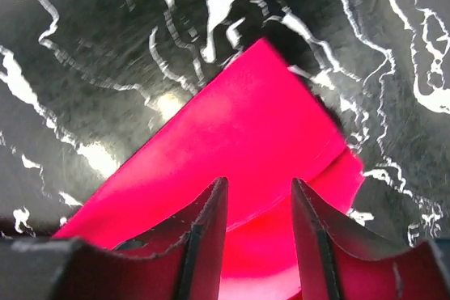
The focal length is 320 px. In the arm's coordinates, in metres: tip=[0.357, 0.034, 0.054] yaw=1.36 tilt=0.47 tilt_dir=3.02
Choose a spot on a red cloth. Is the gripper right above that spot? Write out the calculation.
Red cloth: at (254, 129)
Going straight down, the gripper lands at: (262, 153)
Error right in the picture ≈ -0.005 m
Error up in the picture ≈ 0.013 m
Picture right, in the arm's axes = (cos(yaw), sin(yaw)) = (cos(1.36), sin(1.36)) = (0.209, 0.978)
Picture up, in the arm's axes = (-sin(yaw), cos(yaw)) = (-0.978, 0.209)
Move = error right × picture right + error up × picture up = -0.005 × (0.209, 0.978) + 0.013 × (-0.978, 0.209) = (-0.014, -0.002) m
Target = tip + move = (0.357, 0.034) + (-0.014, -0.002) = (0.343, 0.032) m
Distance to move = √((-0.014)² + (-0.002)²) = 0.014 m
Lined up (within 0.02 m)? 0.014 < 0.02, so yes
